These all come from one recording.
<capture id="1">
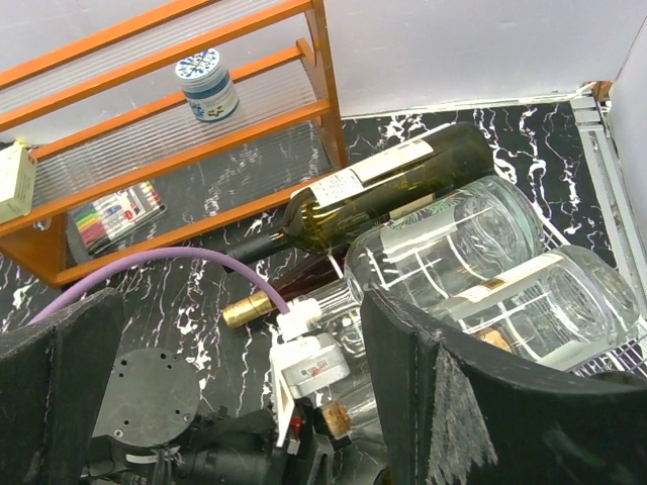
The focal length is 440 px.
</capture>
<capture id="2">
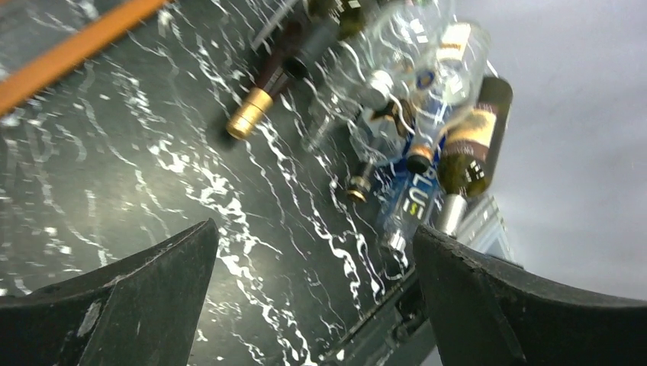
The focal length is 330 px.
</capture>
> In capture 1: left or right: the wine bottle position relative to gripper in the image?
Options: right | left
right
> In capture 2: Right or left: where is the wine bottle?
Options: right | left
right
